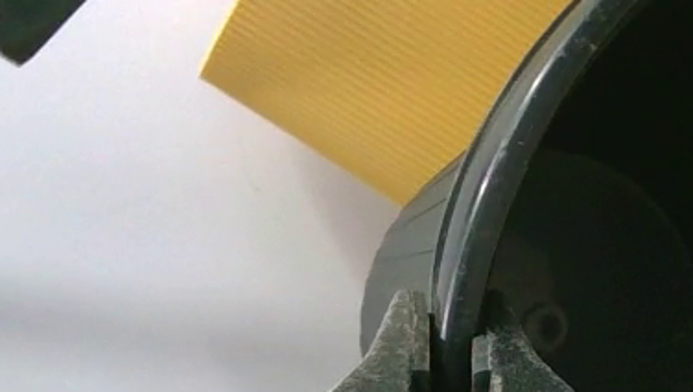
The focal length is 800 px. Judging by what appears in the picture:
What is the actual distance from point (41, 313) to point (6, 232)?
77 mm

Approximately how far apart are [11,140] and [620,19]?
0.682m

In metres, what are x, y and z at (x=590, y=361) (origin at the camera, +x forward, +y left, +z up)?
(0.217, -0.069, -0.047)

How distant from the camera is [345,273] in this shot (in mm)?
767

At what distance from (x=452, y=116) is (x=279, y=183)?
0.261 meters

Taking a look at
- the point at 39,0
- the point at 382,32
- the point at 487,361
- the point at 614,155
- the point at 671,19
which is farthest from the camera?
the point at 382,32

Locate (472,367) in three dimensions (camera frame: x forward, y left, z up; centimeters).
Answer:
(10.6, -1.7, -2.3)

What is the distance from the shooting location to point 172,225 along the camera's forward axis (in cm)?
74.4

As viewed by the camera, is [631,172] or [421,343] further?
[631,172]

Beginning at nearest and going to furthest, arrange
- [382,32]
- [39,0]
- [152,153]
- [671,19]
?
[671,19] < [39,0] < [382,32] < [152,153]

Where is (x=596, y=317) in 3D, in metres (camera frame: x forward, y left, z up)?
(0.218, -0.071, -0.034)

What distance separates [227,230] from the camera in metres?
0.750

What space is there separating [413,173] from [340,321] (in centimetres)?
27.9

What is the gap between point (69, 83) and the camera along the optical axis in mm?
717

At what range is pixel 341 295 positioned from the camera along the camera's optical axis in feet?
2.526

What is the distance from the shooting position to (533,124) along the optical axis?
11.4 cm

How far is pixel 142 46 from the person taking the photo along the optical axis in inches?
28.29

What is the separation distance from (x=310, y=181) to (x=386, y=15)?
0.265 m

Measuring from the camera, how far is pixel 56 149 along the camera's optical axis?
2.377 feet

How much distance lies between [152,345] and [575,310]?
0.601 m

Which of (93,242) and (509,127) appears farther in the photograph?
(93,242)

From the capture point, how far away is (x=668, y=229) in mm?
217

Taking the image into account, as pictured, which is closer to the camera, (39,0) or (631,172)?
(631,172)
